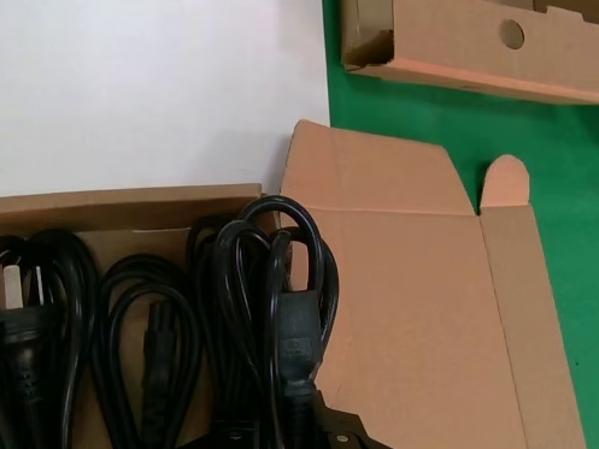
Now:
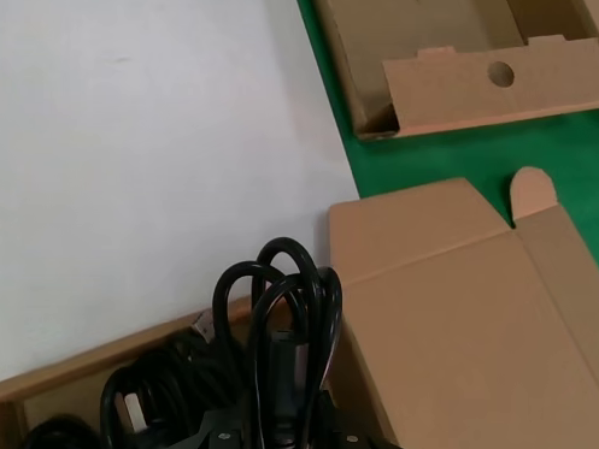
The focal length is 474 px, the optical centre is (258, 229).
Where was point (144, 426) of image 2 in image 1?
[19, 306]
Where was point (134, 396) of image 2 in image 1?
[16, 270]
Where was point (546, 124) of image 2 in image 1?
[536, 113]
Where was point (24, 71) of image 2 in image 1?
out of view
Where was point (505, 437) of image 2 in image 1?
[418, 412]
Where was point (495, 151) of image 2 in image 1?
[480, 124]
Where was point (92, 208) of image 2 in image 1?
[22, 57]
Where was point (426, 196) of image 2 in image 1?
[400, 145]
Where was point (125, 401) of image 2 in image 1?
[4, 274]
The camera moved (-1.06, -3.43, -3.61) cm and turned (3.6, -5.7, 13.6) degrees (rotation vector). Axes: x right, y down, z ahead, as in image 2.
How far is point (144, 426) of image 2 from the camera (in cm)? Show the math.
In image 1: (19, 306)
Lens distortion: small
Corrected for the turn = (19, 306) rotated by (-3.6, 5.7, -13.6) degrees = (99, 380)
Shift in y = 380 - 426 = -46 px
Pixels from centre = 380 - 229 = 151 px
Depth = (focal length * move down - pixels from centre * move ahead) / shift = (474 * (-3.43) - 151 * (-3.61)) / (-46) = (-1625.82 - (-545.11)) / (-46) = -1080.71 / (-46) = 23.5 cm
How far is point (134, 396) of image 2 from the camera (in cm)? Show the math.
In image 1: (16, 270)
Lens distortion: small
Corrected for the turn = (16, 270) rotated by (-3.6, 5.7, -13.6) degrees = (89, 346)
Shift in y = 346 - 396 = -50 px
Pixels from centre = 346 - 229 = 117 px
Depth = (focal length * move down - pixels from centre * move ahead) / shift = (474 * (-3.43) - 117 * (-3.61)) / (-50) = (-1625.82 - (-422.37)) / (-50) = -1203.45 / (-50) = 24.1 cm
